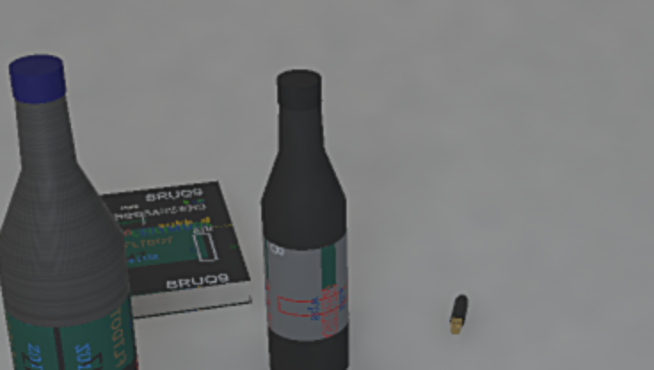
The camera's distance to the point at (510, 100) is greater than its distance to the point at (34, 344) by 613 millimetres.
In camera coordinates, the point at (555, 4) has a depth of 1732 millimetres.
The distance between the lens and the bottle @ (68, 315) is 872 millimetres.
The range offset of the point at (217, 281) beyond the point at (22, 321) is 278 millimetres.
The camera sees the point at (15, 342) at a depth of 897 millimetres.
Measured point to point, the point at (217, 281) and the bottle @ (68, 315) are 294 millimetres apart.
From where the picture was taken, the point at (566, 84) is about 1530 millimetres away.
